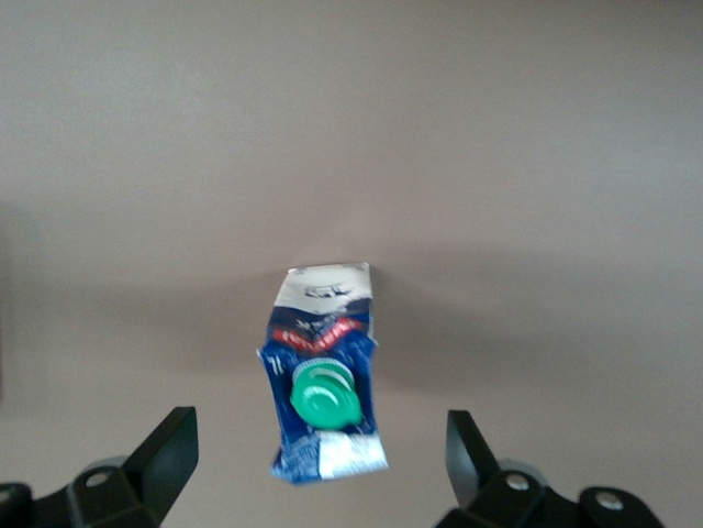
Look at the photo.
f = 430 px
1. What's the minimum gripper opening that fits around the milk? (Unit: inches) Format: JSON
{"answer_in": 2.2}
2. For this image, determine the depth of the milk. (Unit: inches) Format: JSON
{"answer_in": 8.5}
